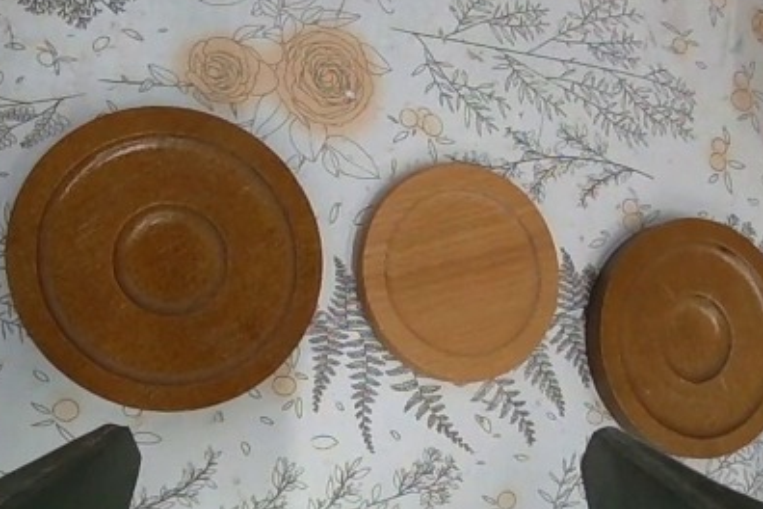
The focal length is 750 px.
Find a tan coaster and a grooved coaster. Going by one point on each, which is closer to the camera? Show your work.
Tan coaster: pixel (459, 272), depth ~ 30.6 cm
Grooved coaster: pixel (164, 238), depth ~ 26.8 cm
Compare the depths: 26.8 < 30.6
Answer: grooved coaster
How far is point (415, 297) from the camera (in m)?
0.299
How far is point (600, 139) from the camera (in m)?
0.339
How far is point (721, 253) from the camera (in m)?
0.344
